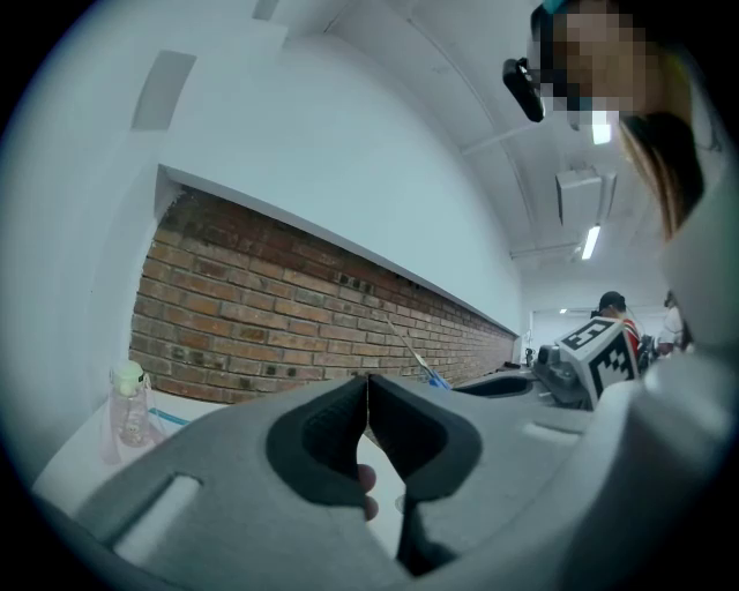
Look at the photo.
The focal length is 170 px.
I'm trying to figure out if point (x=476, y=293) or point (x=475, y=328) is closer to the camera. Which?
point (x=476, y=293)
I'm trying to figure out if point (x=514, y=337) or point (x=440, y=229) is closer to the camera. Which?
point (x=440, y=229)
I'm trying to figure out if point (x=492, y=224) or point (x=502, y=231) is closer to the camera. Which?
point (x=492, y=224)
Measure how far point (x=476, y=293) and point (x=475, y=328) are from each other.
0.58 m
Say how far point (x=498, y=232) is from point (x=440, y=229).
2.20 m
